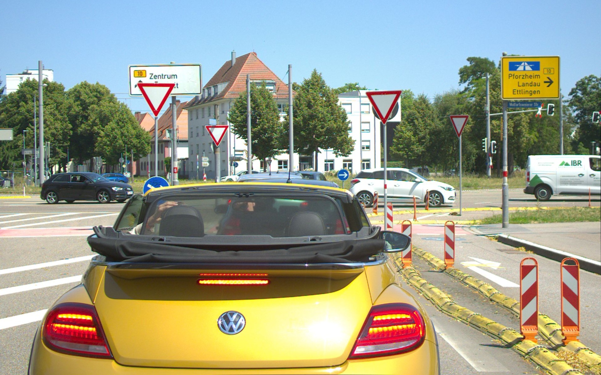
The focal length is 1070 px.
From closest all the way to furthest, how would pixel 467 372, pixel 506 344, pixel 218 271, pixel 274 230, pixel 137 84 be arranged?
pixel 218 271, pixel 274 230, pixel 467 372, pixel 506 344, pixel 137 84

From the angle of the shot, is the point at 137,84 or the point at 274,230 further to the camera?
the point at 137,84

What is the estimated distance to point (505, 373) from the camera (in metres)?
8.16

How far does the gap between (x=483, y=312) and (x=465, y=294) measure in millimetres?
1760

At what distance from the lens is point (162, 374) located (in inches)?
164

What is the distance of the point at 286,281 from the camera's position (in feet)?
14.4

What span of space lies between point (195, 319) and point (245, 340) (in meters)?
0.22

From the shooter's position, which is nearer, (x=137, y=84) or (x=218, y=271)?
(x=218, y=271)

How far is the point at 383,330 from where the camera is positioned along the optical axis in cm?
448

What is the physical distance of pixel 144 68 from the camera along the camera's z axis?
27128mm

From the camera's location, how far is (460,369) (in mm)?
8320

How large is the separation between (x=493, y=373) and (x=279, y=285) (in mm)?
4307

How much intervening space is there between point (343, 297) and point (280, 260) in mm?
371

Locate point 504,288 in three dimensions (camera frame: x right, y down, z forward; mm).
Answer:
(2710, 1374, 14112)

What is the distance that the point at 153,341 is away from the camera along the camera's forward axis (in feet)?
13.9

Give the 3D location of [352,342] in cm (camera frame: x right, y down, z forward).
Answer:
(22, 63, 431)

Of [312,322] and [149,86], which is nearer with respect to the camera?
[312,322]

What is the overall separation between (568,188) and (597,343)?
34.8 m

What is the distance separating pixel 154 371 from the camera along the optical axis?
417 cm

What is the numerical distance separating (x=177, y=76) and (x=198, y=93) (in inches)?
27.2

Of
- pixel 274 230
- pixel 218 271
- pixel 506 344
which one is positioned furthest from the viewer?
pixel 506 344

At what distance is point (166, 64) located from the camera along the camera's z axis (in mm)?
27247

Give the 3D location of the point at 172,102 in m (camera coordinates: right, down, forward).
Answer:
(-2.71, -1.76, 23.16)
